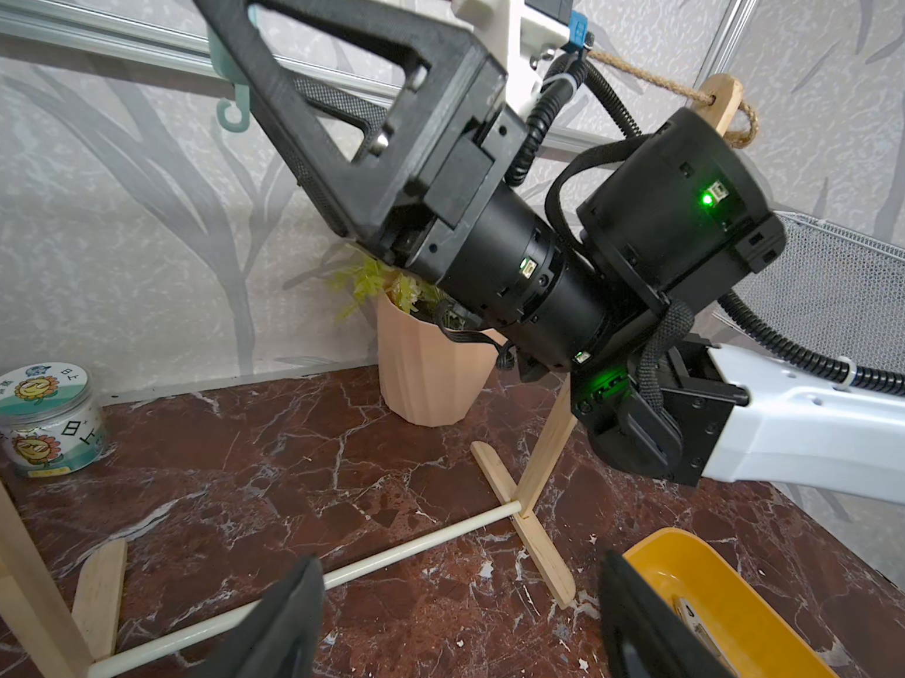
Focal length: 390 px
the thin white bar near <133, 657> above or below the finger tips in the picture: below
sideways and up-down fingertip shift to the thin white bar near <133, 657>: 25.3 cm to the left, then 24.9 cm down
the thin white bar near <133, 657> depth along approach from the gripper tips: 10.7 cm
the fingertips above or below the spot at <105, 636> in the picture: above
